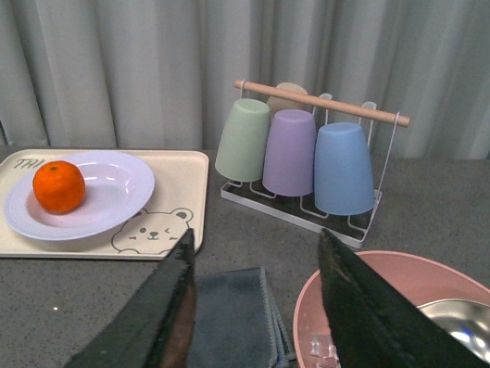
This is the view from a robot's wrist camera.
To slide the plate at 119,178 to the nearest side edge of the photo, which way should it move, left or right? Left
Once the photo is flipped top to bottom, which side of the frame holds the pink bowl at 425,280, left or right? Right
